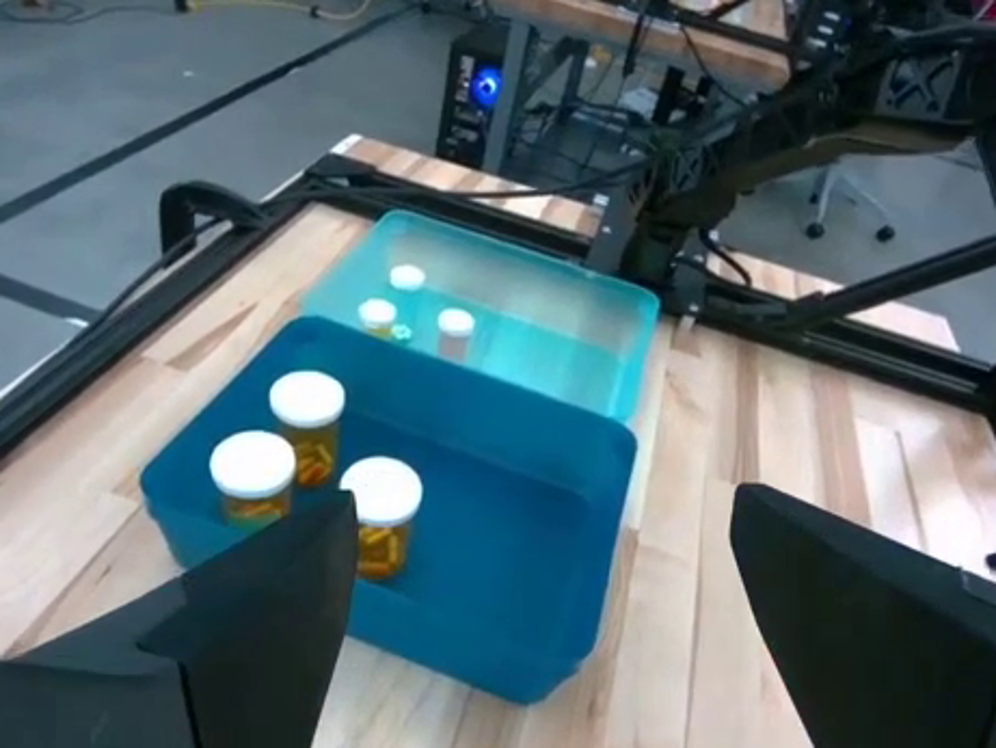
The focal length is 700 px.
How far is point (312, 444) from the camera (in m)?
0.448
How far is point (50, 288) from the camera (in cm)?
199.6
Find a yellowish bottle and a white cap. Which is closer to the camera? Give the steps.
Yellowish bottle: at (305, 392), depth ≈ 44.1 cm
White cap: at (251, 463), depth ≈ 39.1 cm
Depths: 39.1 < 44.1
Closer to the camera: white cap
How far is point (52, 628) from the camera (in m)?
0.370
